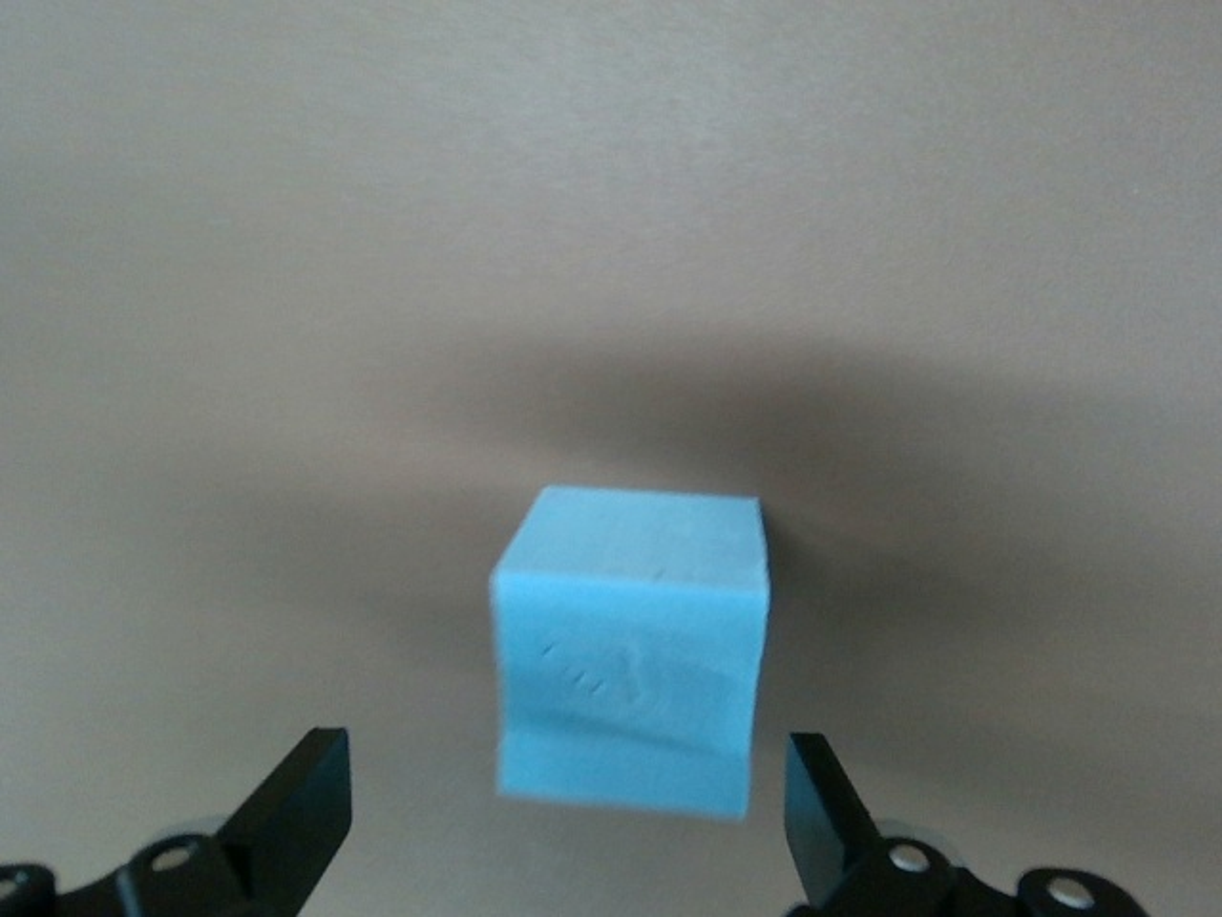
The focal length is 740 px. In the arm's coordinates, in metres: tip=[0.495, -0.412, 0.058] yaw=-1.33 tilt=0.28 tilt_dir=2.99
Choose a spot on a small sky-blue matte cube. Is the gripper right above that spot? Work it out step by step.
Small sky-blue matte cube: pixel (632, 650)
Going straight down, the gripper lands at: (570, 746)
Offset right in the image: about 0.014 m
Offset up in the image: about 0.025 m
Image right, in the arm's axes = (cos(yaw), sin(yaw)) = (cos(-1.33), sin(-1.33)) = (0.238, -0.971)
Image up, in the arm's axes = (-sin(yaw), cos(yaw)) = (0.971, 0.238)
Move = offset right * image right + offset up * image up = 0.014 * (0.238, -0.971) + 0.025 * (0.971, 0.238) = (0.028, -0.008) m
Goal = tip + move = (0.495, -0.412) + (0.028, -0.008) = (0.523, -0.420) m
Length of the move = sqrt(0.028^2 + (-0.008)^2) = 0.029 m
Lined up (within 0.02 m)? 0.029 >= 0.02, so no
